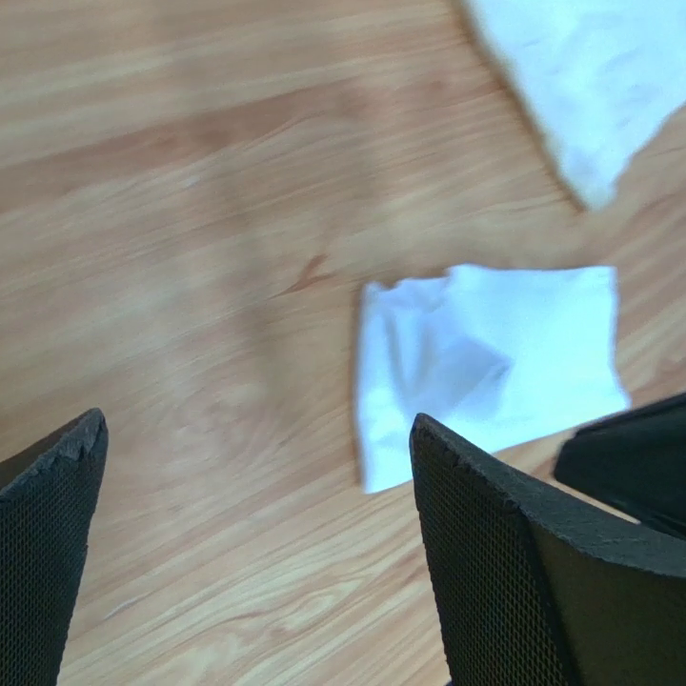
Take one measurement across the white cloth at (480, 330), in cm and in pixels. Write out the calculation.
True size ≈ 9.0 cm
Opposite edges: (467, 265), (503, 447)
Size in pixels = √((503 - 467)² + (447 - 265)²) = 186 px
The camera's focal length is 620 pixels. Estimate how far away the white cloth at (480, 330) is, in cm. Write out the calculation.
Depth = focal length × true size / size in pixels = 620 × 9.0 / 186 = 30.0 cm
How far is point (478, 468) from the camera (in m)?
0.108
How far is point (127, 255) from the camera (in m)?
0.217
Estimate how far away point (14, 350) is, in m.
0.201
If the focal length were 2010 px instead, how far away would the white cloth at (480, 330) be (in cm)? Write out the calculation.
Depth = focal length × true size / size in pixels = 2010 × 9.0 / 186 = 97.3 cm
